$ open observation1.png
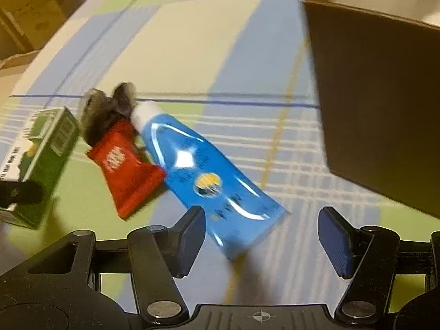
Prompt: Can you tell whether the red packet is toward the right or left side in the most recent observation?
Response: left

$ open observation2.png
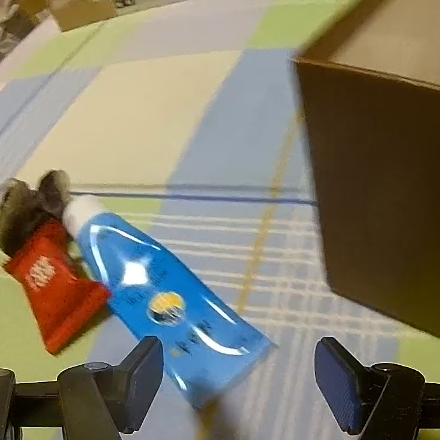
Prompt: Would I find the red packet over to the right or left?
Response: left

